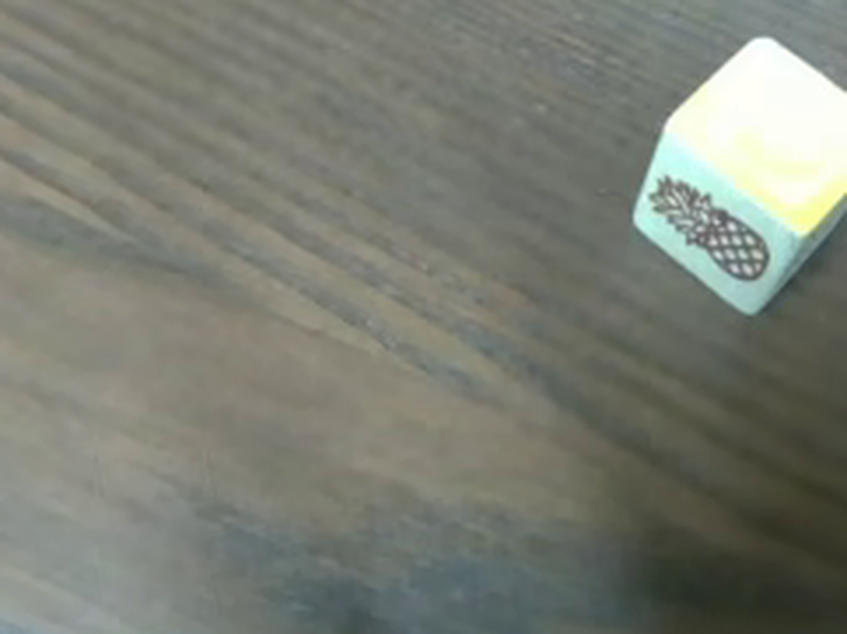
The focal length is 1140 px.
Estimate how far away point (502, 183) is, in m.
0.211
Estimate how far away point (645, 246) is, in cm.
20.9
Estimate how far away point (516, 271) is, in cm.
20.4
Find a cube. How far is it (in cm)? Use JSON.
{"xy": [768, 152], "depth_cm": 18.3}
